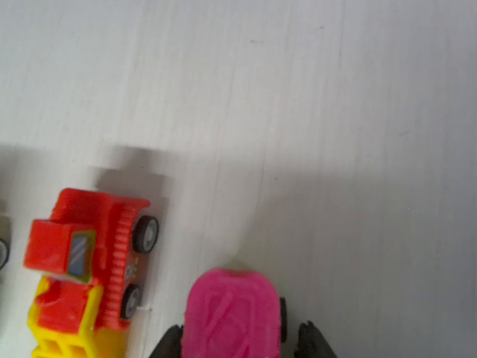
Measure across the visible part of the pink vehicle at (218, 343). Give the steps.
Actual size ≈ 2.5 cm
Opposite edges: (181, 343), (280, 345)
Size in pixels = √((280 − 181)² + (345 − 343)²) = 99 px
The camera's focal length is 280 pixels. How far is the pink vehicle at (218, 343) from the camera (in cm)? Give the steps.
Depth = focal length × actual size / size in pixels = 280 × 2.5 / 99 = 7.1 cm
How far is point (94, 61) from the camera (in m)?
0.12
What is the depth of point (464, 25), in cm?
11.1
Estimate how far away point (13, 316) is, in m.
0.11
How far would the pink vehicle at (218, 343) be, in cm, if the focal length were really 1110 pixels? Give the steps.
Depth = focal length × actual size / size in pixels = 1110 × 2.5 / 99 = 28.0 cm
